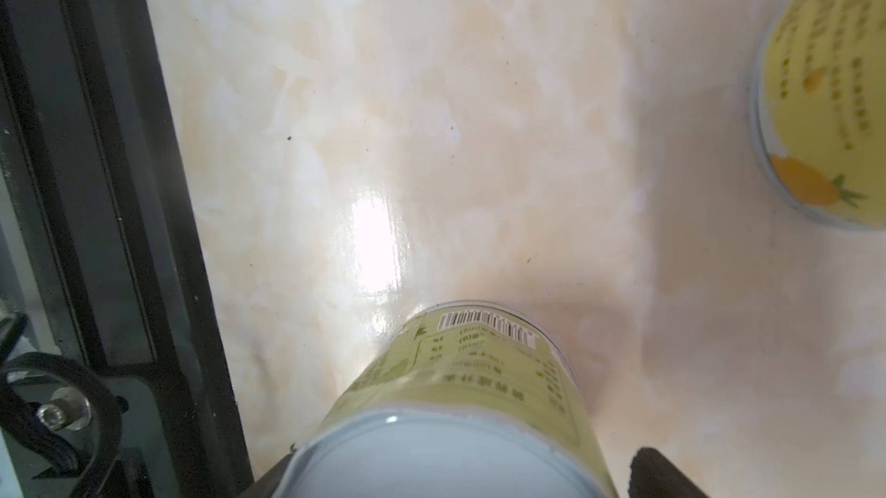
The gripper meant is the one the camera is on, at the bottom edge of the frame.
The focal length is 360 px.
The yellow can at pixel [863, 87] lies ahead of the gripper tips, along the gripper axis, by 1.5 cm.
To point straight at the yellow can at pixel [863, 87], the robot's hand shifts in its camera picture up.
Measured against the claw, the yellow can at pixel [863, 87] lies right.
